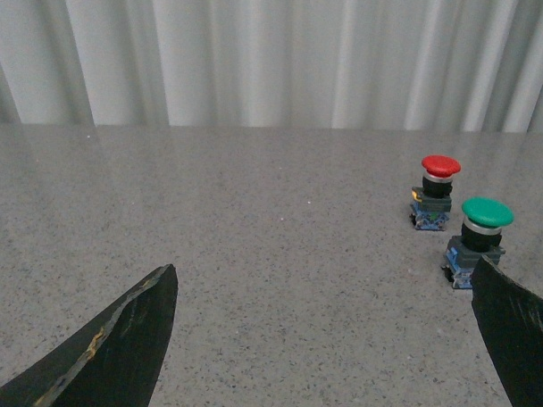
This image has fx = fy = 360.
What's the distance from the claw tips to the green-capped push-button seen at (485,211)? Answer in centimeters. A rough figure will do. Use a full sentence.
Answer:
The distance separating the green-capped push-button seen at (485,211) from the fingertips is 24 cm.
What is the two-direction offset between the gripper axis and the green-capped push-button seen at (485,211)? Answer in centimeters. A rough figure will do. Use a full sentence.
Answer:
The in-plane displacement from the gripper axis to the green-capped push-button seen at (485,211) amounts to 15 cm right and 8 cm down.
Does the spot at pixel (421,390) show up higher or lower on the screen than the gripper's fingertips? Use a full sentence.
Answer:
The spot at pixel (421,390) is lower in the frame.
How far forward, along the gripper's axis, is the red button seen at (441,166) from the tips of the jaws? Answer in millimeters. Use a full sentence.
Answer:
The axial distance from the jaws to the red button seen at (441,166) is 243 mm.
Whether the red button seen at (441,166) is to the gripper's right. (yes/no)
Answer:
Yes.
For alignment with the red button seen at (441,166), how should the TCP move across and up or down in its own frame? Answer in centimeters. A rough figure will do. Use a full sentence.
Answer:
To line the gripper up with the red button seen at (441,166) in its own frame, it should move 15 cm right and 8 cm down.
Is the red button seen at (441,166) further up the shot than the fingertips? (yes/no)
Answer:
Yes.
